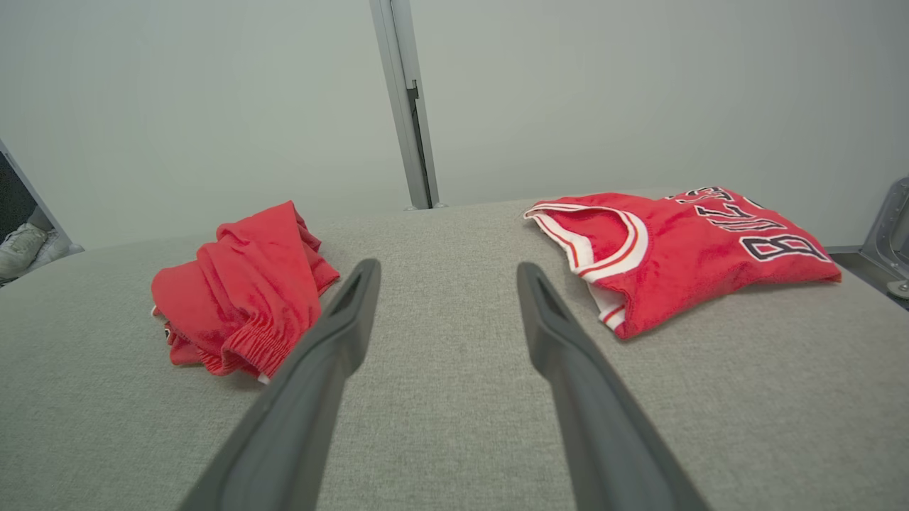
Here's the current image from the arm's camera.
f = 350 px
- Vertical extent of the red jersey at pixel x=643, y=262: 2.8 cm.
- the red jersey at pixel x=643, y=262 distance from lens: 26.7 cm.
